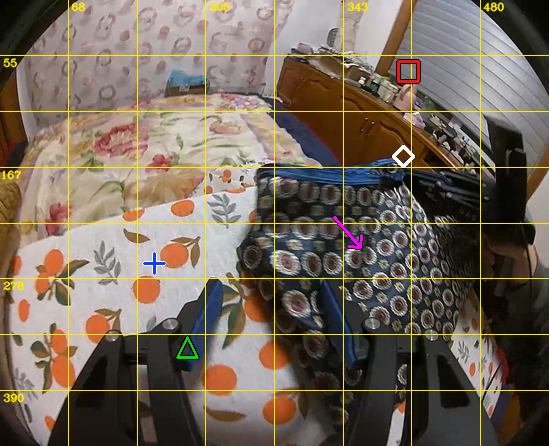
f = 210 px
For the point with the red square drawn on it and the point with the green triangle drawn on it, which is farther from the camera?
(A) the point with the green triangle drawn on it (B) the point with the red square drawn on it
(B) the point with the red square drawn on it
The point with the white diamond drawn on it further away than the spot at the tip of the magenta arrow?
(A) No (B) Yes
(B) Yes
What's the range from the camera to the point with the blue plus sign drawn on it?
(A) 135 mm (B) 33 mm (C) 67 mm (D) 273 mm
(A) 135 mm
